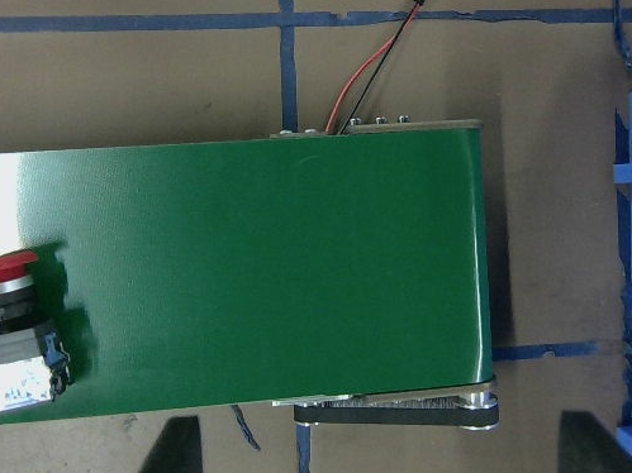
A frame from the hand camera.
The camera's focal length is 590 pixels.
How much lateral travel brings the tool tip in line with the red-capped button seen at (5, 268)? 18.6 cm to the left
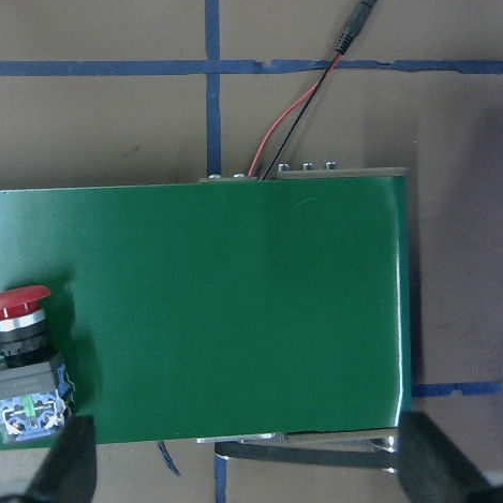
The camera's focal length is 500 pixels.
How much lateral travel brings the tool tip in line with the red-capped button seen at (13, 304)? 11.8 cm to the left
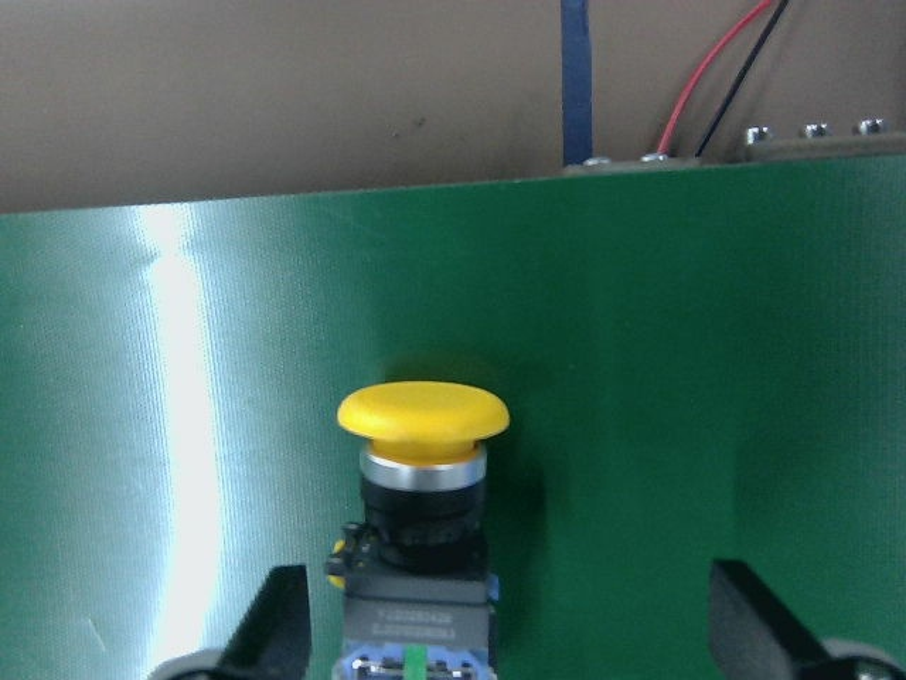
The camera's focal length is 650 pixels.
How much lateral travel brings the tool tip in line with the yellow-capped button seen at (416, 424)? 2.1 cm to the left
